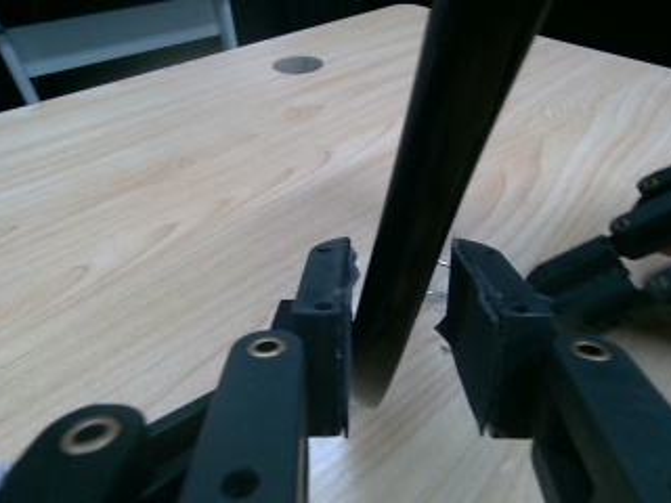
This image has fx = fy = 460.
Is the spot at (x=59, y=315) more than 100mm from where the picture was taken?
yes

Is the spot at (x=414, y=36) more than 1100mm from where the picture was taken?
no

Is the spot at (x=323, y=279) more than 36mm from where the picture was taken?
yes

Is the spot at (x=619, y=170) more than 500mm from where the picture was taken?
no

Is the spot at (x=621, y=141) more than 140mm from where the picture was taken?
yes

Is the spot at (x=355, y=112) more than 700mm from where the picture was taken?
no

